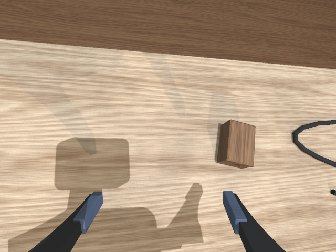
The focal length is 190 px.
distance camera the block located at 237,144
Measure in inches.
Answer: Approximately 6.6 inches
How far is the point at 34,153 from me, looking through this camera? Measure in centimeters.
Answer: Approximately 15.4 centimeters
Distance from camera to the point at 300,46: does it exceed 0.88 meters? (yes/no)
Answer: Yes
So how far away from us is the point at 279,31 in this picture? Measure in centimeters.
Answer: Approximately 138.9 centimeters
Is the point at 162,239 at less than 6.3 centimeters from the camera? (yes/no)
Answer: No
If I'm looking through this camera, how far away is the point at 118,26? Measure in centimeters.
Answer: Approximately 111.9 centimeters
